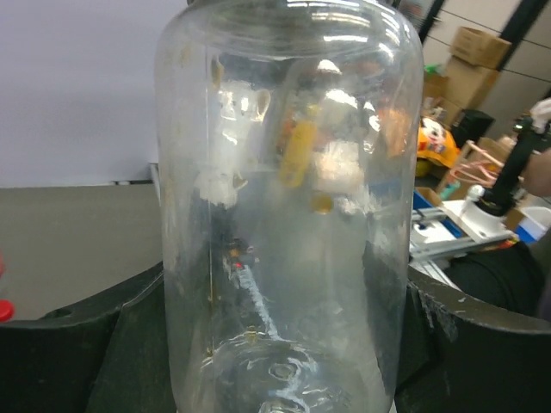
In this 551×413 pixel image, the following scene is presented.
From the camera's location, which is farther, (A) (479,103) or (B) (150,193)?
(A) (479,103)

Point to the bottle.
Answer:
[288,215]

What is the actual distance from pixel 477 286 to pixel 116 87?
3.026 ft

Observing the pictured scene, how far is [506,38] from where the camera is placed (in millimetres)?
3244

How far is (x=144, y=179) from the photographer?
0.812 m

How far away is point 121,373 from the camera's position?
7.6 cm

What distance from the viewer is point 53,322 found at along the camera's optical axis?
0.065 m

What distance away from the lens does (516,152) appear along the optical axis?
0.898m

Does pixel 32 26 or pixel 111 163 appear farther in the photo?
pixel 111 163

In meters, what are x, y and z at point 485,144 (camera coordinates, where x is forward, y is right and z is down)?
(2.406, 1.488, -0.455)

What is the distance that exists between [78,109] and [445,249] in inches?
34.58

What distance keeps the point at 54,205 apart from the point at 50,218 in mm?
38

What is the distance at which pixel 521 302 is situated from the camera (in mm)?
802

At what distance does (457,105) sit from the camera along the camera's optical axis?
11.783 ft

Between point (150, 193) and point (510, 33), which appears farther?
point (510, 33)

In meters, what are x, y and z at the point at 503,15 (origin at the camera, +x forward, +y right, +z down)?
(3.188, 2.139, -1.841)

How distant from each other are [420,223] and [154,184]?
69.3cm

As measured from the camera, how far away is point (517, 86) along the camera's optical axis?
140.03 inches
